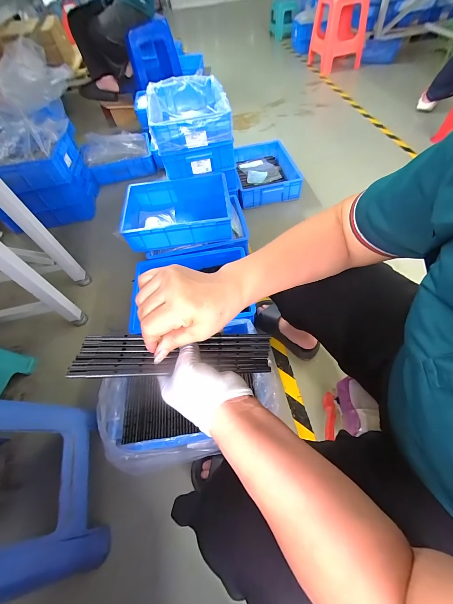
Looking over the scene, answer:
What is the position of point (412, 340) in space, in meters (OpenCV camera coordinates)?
(0.186, 0.038, 0.242)

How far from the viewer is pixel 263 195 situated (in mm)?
1192

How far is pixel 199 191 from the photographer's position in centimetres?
115.0

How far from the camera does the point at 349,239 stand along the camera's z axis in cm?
32.3

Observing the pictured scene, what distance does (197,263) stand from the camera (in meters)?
0.99

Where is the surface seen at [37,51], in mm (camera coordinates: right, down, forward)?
(-1158, -1544, 1648)

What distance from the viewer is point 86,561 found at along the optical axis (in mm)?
579

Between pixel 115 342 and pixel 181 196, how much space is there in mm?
1000

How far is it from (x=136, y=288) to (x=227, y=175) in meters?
0.63

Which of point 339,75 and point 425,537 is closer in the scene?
point 425,537

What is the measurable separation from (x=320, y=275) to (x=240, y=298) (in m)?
0.14

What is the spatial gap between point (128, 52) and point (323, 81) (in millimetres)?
1579

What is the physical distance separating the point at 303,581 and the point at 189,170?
3.949ft

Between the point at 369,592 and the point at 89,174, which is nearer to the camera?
the point at 369,592

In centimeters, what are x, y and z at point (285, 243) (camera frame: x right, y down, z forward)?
(8.2, -8.0, 34.0)

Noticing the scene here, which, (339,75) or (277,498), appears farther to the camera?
(339,75)

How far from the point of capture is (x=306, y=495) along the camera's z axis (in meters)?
0.21

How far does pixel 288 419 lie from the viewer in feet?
2.38

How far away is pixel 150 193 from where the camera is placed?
113.3 cm

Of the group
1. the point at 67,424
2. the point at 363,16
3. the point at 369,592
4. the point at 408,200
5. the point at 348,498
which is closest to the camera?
the point at 369,592

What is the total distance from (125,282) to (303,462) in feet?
3.71

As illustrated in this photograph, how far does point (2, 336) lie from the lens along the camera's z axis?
1.03 meters

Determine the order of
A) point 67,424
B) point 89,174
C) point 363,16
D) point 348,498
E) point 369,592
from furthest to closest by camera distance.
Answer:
point 363,16, point 89,174, point 67,424, point 348,498, point 369,592
